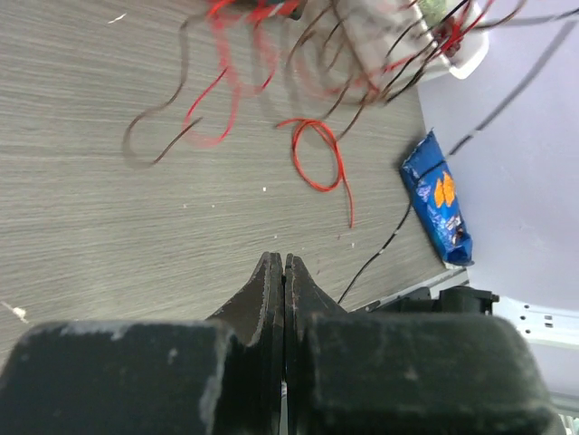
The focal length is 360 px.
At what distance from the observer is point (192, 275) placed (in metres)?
0.367

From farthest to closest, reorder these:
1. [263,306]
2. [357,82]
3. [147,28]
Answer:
[357,82] → [147,28] → [263,306]

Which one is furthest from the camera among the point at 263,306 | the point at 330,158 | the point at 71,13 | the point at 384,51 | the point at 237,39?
the point at 384,51

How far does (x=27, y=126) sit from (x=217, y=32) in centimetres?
25.3

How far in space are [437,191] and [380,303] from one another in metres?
0.275

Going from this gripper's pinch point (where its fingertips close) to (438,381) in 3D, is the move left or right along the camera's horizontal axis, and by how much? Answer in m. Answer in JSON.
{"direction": "right", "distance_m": 0.016}

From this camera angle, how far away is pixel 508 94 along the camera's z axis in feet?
2.435

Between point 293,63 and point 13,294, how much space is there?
17.73 inches

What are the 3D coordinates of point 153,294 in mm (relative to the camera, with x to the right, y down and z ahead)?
(-131, 72, 337)

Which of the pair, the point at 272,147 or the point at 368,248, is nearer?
the point at 272,147

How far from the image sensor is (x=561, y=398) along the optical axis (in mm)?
711

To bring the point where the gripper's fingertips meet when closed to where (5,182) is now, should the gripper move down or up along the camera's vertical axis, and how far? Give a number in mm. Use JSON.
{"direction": "up", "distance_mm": 47}

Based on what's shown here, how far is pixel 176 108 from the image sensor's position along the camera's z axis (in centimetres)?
38.7

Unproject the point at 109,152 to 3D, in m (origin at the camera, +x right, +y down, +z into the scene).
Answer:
(-0.170, -0.063, 0.331)

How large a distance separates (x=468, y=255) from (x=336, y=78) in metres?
0.450

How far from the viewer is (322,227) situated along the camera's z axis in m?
0.517

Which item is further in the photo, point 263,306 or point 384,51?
point 384,51

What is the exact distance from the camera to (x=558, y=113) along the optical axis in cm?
68.6

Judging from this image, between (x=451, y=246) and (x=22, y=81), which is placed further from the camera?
(x=451, y=246)

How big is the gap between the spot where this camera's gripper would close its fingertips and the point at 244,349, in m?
0.108

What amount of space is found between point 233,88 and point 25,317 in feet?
1.069

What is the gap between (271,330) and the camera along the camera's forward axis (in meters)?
0.074

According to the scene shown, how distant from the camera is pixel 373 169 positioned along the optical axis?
634 mm

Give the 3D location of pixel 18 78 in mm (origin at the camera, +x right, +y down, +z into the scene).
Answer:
(-225, -117, 291)

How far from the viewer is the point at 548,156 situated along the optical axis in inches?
27.68

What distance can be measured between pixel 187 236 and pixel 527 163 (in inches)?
27.98

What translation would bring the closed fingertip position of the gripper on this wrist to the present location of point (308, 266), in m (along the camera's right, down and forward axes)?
(0.029, 0.046, 0.335)
